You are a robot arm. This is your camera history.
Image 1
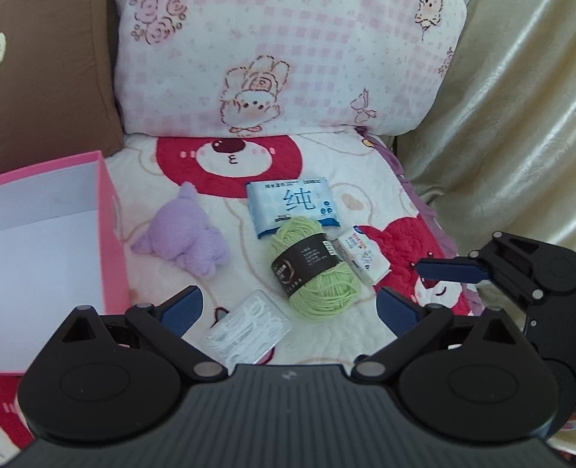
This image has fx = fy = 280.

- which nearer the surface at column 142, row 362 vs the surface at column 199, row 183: The surface at column 142, row 362
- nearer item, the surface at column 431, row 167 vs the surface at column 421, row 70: The surface at column 421, row 70
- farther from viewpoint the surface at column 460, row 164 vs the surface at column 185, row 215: The surface at column 460, row 164
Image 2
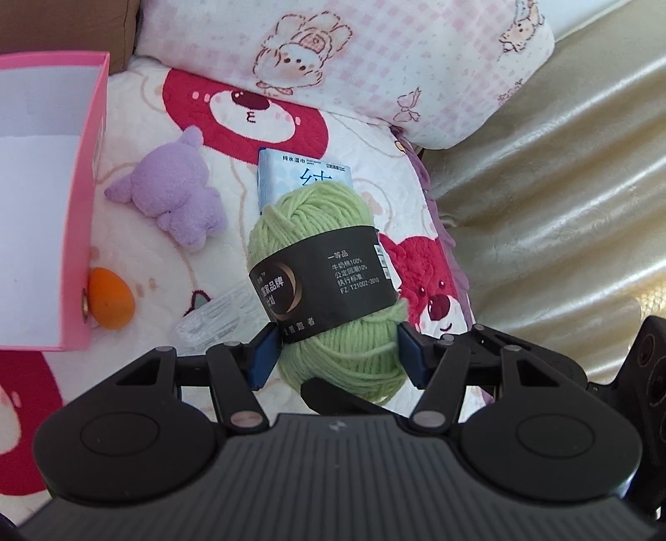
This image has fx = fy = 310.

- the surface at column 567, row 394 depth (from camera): 5.6 cm
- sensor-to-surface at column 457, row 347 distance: 9.9 cm
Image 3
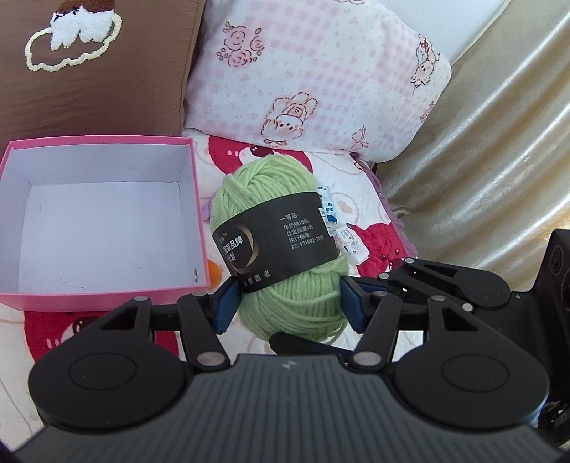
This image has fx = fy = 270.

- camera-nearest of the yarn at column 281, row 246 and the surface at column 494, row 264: The yarn at column 281, row 246
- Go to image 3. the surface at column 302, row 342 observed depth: 12.0 cm
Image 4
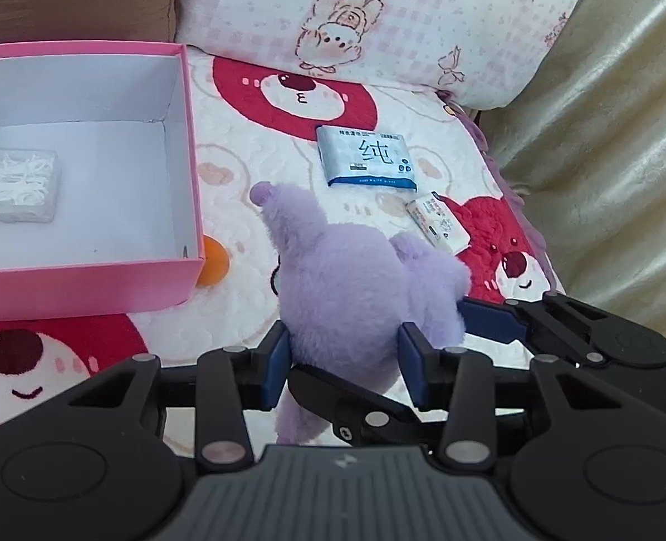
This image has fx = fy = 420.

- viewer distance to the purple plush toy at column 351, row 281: 14.1 cm
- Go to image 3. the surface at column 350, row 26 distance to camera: 36.7 cm
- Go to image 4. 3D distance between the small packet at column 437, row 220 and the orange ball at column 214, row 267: 26.8 cm
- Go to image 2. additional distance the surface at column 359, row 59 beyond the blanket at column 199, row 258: 8.5 cm
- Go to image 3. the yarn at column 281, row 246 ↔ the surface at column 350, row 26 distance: 43.8 cm
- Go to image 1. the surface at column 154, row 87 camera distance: 29.0 cm
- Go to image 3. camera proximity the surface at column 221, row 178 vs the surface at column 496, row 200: The surface at column 221, row 178
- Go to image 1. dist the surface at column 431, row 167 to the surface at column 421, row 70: 37.5 cm
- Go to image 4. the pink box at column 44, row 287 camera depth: 21.9 cm
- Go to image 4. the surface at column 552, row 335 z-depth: 16.3 cm
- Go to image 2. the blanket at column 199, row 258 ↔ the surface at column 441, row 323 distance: 32.6 cm
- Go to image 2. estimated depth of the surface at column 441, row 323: 41.7 cm
